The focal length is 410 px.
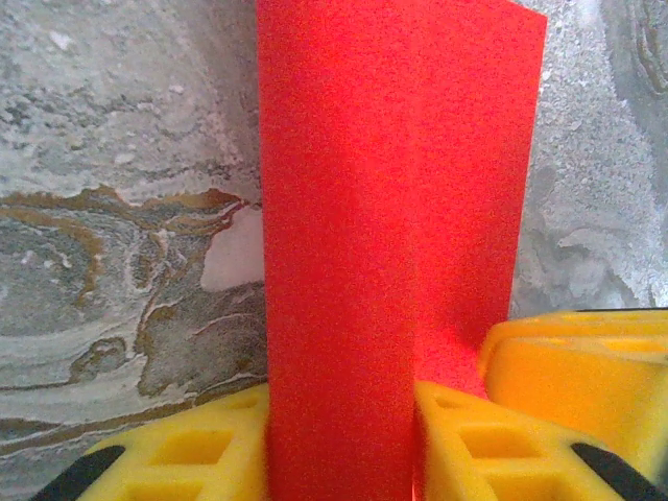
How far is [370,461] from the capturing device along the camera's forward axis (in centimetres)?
6.8

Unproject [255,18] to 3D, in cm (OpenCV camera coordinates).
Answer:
(-1.6, -4.4, 7.7)

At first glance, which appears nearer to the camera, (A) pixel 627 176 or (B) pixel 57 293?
(B) pixel 57 293

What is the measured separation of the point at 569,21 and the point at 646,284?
4.94 inches

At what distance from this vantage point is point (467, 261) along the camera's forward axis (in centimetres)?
11.5

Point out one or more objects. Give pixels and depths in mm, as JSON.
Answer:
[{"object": "red paper", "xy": [387, 209], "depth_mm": 62}]

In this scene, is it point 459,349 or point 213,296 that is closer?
point 213,296

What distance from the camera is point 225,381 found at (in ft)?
0.289

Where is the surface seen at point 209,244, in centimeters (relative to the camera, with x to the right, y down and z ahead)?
(-2.6, -0.1, 8.0)

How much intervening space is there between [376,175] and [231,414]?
0.163 feet

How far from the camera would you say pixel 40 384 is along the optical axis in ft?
0.230

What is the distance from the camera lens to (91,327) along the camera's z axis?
7.3 centimetres

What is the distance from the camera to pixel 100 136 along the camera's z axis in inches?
2.67

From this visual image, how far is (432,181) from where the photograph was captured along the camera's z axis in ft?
0.329

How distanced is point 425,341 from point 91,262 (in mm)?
82

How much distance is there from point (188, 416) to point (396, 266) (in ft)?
0.151

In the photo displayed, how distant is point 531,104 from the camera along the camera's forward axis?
11.6 cm

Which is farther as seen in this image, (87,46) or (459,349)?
(459,349)
